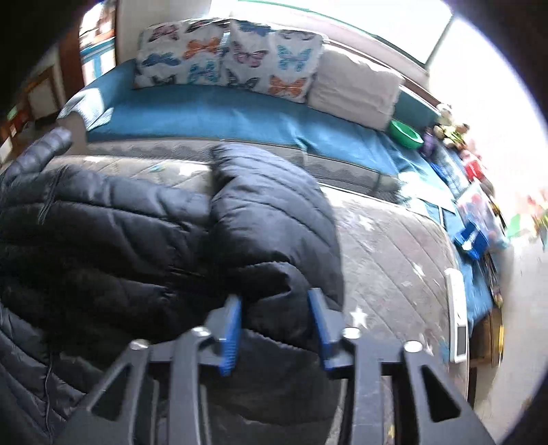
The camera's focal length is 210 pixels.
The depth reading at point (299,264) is 111 millimetres.
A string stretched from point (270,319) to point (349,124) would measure 1342 millimetres.
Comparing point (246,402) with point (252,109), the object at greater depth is point (252,109).
